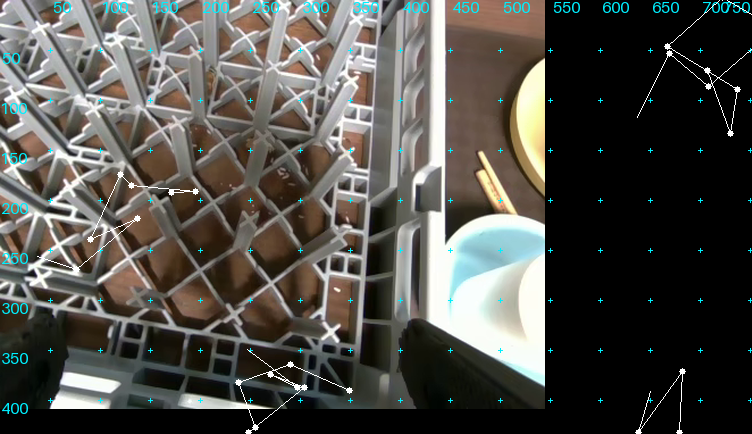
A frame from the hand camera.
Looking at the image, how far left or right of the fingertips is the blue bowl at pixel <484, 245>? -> right: 19.3 centimeters
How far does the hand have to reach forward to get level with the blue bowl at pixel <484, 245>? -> 16.7 centimeters
